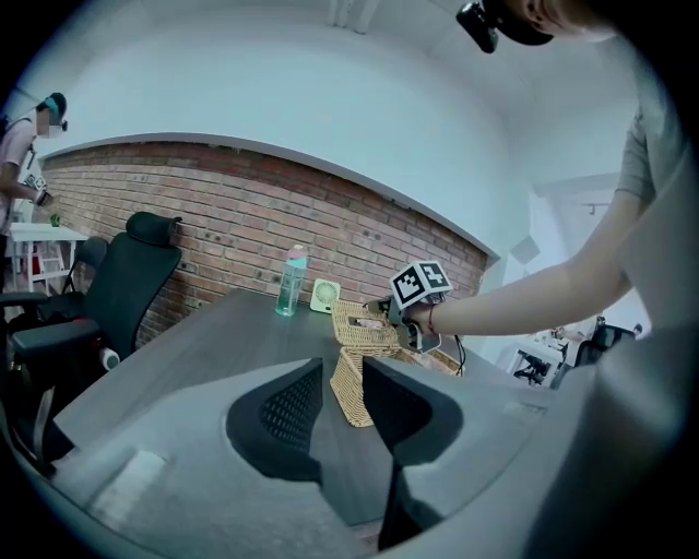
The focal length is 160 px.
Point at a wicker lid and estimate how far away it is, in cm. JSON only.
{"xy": [351, 334], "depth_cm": 36.1}
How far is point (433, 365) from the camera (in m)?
0.339
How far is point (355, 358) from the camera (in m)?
0.335
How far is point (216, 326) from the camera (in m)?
0.369
